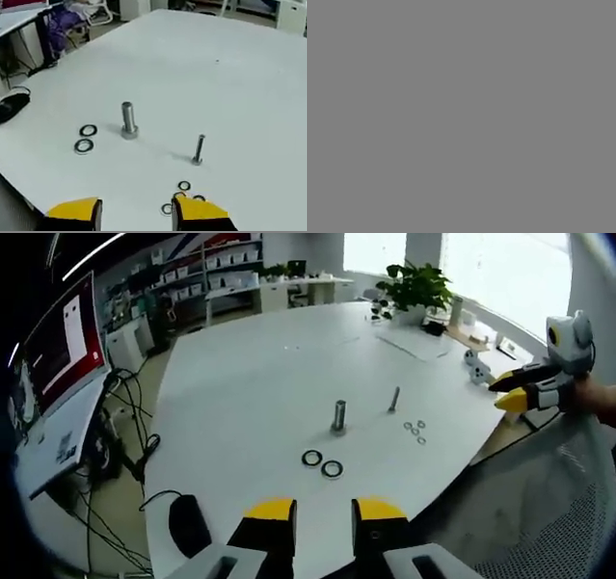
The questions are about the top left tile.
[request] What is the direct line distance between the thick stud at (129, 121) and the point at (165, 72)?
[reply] ~248 millimeters
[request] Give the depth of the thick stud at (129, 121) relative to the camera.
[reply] ~370 millimeters
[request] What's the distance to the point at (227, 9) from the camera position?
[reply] ~4535 millimeters
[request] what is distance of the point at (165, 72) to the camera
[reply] ~571 millimeters
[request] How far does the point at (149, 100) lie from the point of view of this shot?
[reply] ~477 millimeters
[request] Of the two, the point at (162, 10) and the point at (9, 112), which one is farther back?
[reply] the point at (162, 10)
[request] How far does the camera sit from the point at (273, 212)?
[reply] ~260 millimeters
